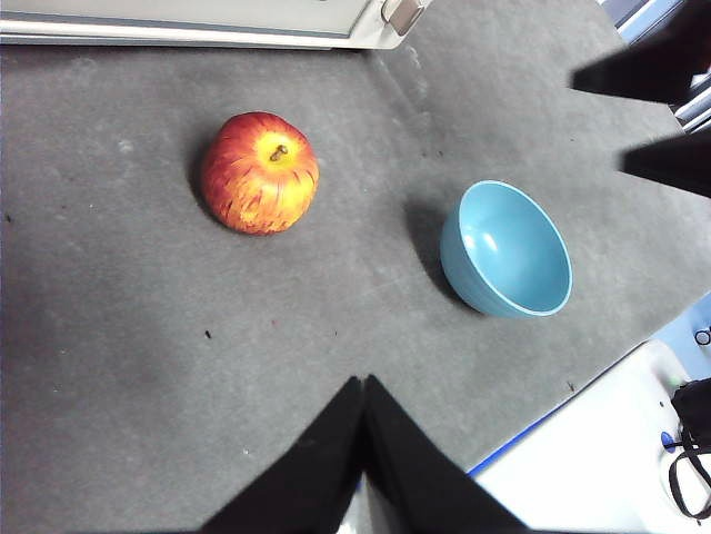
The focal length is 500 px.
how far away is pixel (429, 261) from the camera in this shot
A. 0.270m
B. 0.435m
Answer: B.
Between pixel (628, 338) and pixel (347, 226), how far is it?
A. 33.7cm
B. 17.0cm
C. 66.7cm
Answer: A.
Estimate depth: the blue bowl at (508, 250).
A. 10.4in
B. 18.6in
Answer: B.
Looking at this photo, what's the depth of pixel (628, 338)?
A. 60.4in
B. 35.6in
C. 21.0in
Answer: C.
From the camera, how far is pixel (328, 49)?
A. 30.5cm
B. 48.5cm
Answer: B.
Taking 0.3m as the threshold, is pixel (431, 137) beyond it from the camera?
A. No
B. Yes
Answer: B.
